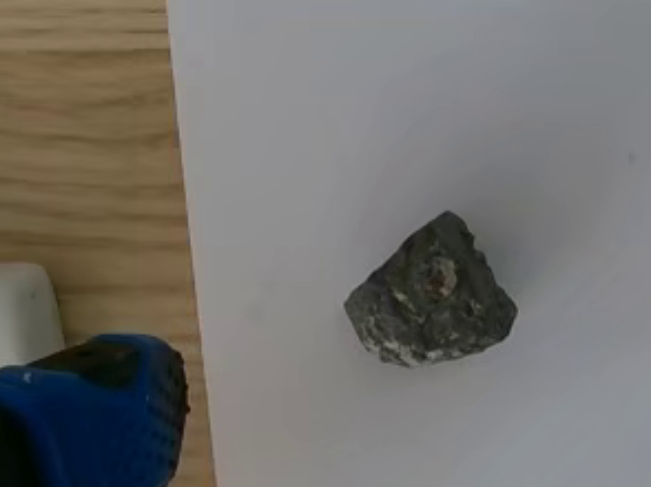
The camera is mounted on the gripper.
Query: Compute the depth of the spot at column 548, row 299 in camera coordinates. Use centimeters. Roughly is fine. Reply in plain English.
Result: 14 centimetres from the camera.
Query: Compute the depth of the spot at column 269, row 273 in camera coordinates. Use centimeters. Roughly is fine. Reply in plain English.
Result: 15 centimetres from the camera.
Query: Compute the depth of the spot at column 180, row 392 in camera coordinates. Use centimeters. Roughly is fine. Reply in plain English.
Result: 12 centimetres from the camera.
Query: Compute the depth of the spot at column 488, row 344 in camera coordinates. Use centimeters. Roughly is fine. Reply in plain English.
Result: 13 centimetres from the camera.
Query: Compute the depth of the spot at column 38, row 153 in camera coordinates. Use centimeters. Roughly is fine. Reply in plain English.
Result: 15 centimetres from the camera.
